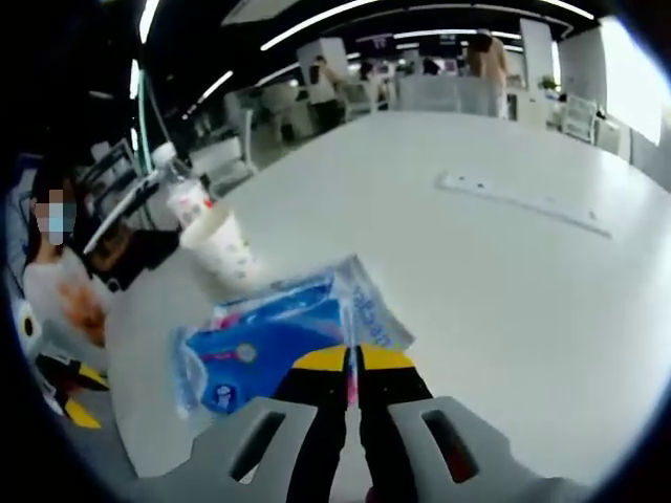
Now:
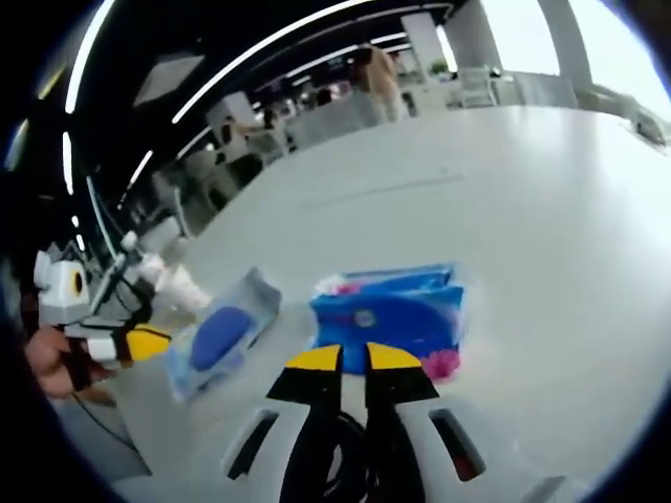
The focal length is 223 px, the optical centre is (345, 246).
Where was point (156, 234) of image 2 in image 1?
[214, 152]
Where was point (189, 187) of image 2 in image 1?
[263, 113]
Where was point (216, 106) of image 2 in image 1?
[309, 45]
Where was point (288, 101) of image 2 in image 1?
[386, 61]
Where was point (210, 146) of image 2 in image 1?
[294, 82]
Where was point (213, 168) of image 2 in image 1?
[292, 103]
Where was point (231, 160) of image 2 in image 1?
[313, 102]
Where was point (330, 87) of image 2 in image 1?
[436, 61]
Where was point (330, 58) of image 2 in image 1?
[444, 33]
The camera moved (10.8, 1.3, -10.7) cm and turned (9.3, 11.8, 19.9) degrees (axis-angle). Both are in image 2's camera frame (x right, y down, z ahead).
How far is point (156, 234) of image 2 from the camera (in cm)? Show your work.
In image 1: (214, 152)
Lens distortion: too large to triangulate
Estimated depth ~ 145.2 cm
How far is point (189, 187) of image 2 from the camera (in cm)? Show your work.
In image 1: (263, 113)
Lens distortion: too large to triangulate
Estimated depth ~ 325.8 cm
